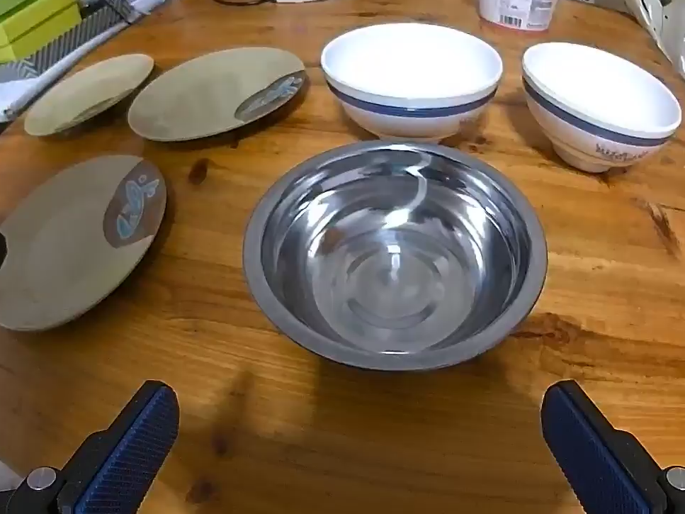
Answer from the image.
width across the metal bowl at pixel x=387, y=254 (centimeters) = 12.7
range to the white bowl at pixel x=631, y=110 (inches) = 9.9
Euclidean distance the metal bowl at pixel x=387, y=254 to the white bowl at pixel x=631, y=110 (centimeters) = 20.9
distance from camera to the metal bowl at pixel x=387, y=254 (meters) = 0.224
